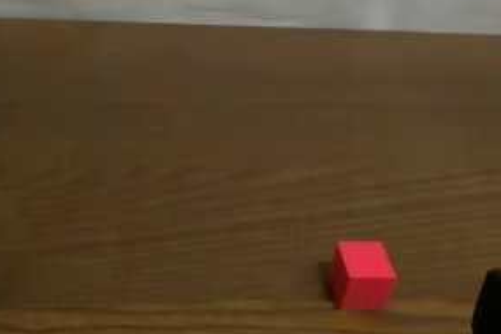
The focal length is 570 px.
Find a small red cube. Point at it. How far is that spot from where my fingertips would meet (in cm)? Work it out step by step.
Where the fingertips would meet: pixel (194, 303), depth ≈ 9.6 cm
Small red cube: pixel (364, 276), depth ≈ 30.6 cm
Ahead = object depth − fingertip depth = 30.6 − 9.6 = 21.0 cm
Right of the fingertips ≈ 9.2 cm
Down from the fingertips ≈ 6.3 cm
Distance = √(ahead² + right² + down²) = √(21.0² + 9.2² + 6.3²) = 23.8 cm
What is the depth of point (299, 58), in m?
0.591
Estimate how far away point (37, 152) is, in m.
0.422
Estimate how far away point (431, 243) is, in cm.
36.5
